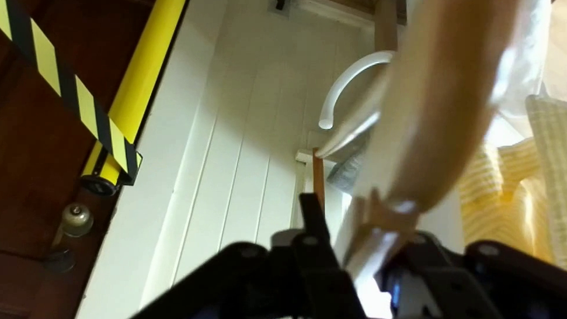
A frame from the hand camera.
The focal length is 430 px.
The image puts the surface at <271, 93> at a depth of 126.5 centimeters.
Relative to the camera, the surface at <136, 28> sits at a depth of 129.7 centimeters.
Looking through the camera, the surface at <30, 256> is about 88.6 centimeters away.
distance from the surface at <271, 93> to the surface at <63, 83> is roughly 73.8 centimeters
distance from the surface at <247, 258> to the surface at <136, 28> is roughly 133.0 centimeters
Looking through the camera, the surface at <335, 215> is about 110.6 centimeters away.
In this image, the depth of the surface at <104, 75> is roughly 117.8 centimeters.
